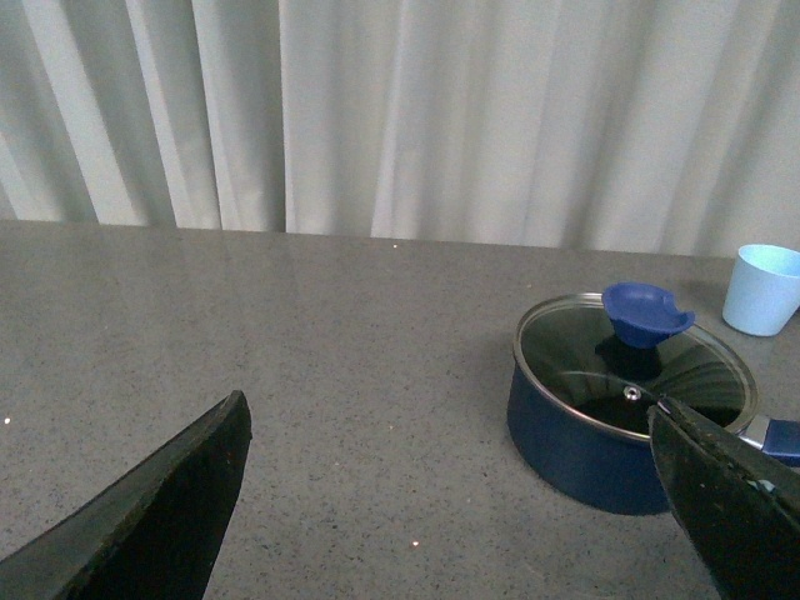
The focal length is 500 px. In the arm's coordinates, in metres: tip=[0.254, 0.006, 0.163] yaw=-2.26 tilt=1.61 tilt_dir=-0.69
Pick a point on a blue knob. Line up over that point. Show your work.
Blue knob: pixel (644, 314)
Going straight down, the gripper lands: below the picture
Gap right in the picture ≈ 0.170 m
Gap up in the picture ≈ 0.231 m
Picture right, in the arm's axes = (cos(yaw), sin(yaw)) = (cos(-2.26), sin(-2.26)) = (-0.636, -0.772)
Picture up, in the arm's axes = (-sin(yaw), cos(yaw)) = (0.772, -0.636)
Move = gap right × picture right + gap up × picture up = 0.170 × (-0.636, -0.772) + 0.231 × (0.772, -0.636) = (0.070, -0.278) m
New position = tip + move = (0.254, 0.006) + (0.070, -0.278) = (0.324, -0.272) m
Length of the move = √(0.070² + (-0.278)²) = 0.287 m
Lined up already (within 0.02 m)? 0.287 ≥ 0.02, so no
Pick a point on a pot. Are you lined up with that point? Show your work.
Pot: pixel (563, 438)
Going straight down, the gripper lands: below the picture
Gap right in the picture ≈ 0.108 m
Gap up in the picture ≈ 0.177 m
Picture right, in the arm's axes = (cos(yaw), sin(yaw)) = (cos(-2.26), sin(-2.26)) = (-0.636, -0.772)
Picture up, in the arm's axes = (-sin(yaw), cos(yaw)) = (0.772, -0.636)
Move = gap right × picture right + gap up × picture up = 0.108 × (-0.636, -0.772) + 0.177 × (0.772, -0.636) = (0.068, -0.196) m
New position = tip + move = (0.254, 0.006) + (0.068, -0.196) = (0.322, -0.190) m
Length of the move = √(0.068² + (-0.196)²) = 0.207 m
Lined up (within 0.02 m)? 0.207 ≥ 0.02, so no
